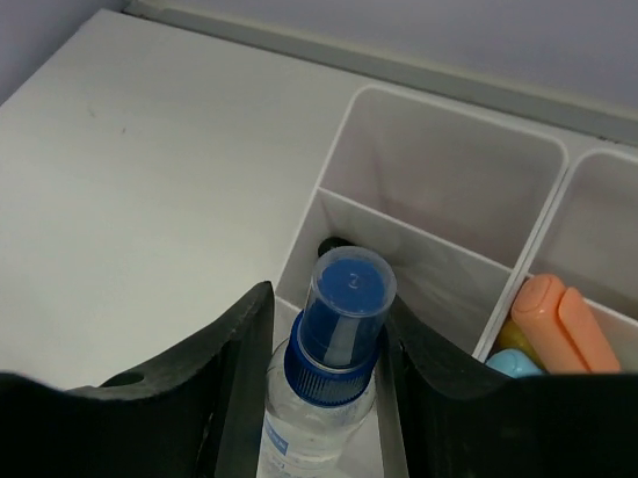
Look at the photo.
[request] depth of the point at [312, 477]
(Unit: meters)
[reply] About 0.158 meters
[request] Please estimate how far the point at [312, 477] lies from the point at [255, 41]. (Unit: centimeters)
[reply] About 42.8 centimeters
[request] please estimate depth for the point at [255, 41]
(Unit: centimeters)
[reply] About 47.0 centimeters
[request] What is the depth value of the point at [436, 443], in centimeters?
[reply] About 5.2 centimeters
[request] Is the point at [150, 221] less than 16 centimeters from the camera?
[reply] No
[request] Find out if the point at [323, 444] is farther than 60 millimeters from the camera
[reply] Yes
